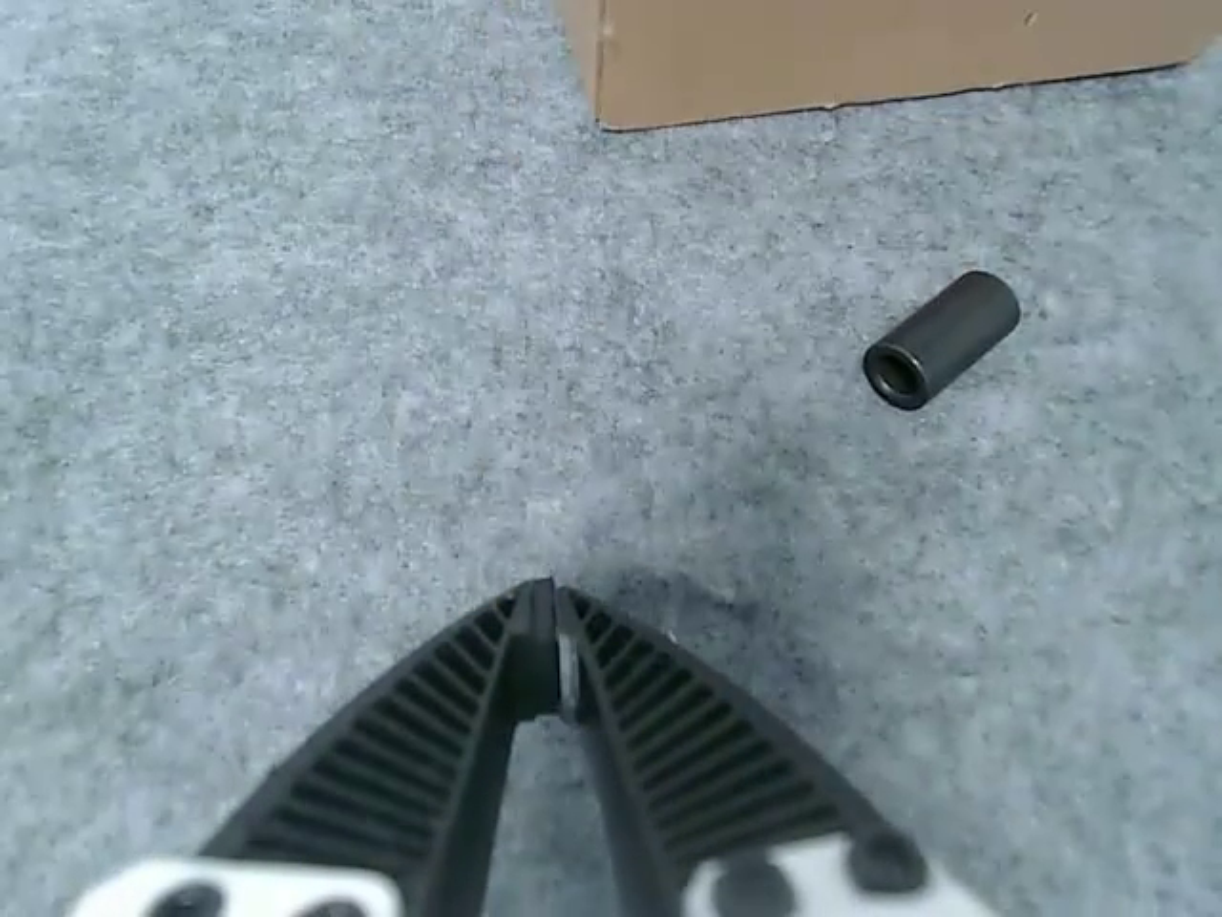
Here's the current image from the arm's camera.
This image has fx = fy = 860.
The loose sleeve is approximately 0.7 inches in width.
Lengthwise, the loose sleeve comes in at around 1.5 inches.
